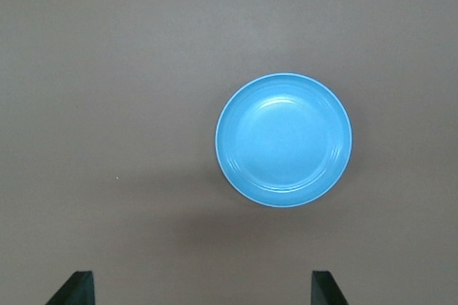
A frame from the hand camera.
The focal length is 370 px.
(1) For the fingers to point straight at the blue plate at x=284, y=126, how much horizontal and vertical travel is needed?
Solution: 0.095 meters to the right; 0.048 meters up
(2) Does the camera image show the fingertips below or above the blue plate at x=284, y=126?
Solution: below
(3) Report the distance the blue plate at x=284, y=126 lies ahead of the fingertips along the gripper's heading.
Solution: 0.393 meters
